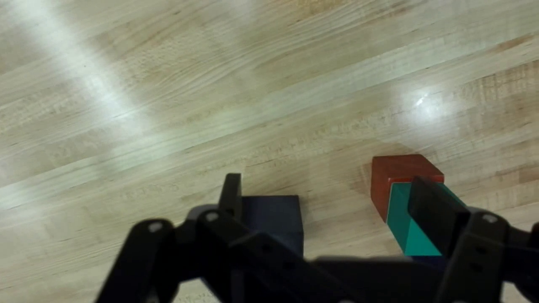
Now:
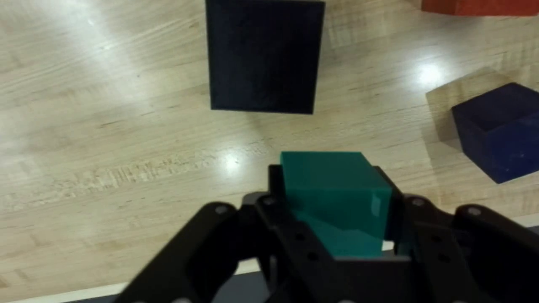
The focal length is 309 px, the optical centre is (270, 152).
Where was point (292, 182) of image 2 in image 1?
moved
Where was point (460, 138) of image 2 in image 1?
hidden
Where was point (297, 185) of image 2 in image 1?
moved
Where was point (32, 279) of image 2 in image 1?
out of view
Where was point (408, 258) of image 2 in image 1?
on the gripper
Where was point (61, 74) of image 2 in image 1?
hidden
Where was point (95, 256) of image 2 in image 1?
out of view
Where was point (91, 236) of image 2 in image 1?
out of view
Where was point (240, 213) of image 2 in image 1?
on the gripper
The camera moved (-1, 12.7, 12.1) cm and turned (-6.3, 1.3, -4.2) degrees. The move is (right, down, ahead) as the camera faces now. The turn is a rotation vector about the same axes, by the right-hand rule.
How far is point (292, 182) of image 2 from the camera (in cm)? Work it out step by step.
In image 1: it moved, so can't triangulate
Depth by eye ≈ 13.7 cm
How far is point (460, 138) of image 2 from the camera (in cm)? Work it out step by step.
In image 1: hidden, so can't triangulate
Depth by eye ≈ 27.2 cm
